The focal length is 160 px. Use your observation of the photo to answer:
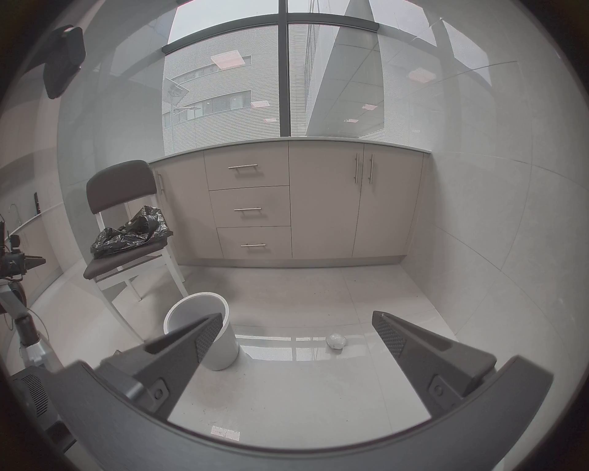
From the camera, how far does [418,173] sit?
0.720m

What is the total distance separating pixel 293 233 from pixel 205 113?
4.079ft

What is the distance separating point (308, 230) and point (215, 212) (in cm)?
54.7

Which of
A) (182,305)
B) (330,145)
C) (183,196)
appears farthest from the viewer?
(183,196)

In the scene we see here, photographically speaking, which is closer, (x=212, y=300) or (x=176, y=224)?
(x=212, y=300)

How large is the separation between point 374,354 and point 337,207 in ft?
2.348

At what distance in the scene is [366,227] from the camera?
87.6 cm

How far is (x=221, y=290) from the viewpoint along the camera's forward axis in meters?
0.880

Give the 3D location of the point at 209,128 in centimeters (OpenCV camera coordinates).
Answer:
(-70.3, -89.6, 107.3)

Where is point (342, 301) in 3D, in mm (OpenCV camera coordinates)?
(261, 353, 799)

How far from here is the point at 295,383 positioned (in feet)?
1.457

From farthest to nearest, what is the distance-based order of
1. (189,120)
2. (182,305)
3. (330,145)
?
(189,120)
(330,145)
(182,305)

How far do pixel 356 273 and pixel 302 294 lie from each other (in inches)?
15.95

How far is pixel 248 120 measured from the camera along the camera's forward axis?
1.064 m

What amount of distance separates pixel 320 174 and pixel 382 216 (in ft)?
1.425

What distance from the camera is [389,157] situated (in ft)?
2.292

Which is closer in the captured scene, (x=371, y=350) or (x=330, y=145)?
(x=371, y=350)

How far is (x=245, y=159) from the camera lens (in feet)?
2.388

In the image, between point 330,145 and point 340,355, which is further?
point 330,145

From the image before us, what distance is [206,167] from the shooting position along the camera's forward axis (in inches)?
29.29

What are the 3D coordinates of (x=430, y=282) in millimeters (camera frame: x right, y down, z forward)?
(774, 262, 710)

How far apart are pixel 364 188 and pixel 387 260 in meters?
0.587

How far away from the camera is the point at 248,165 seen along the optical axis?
0.723 meters
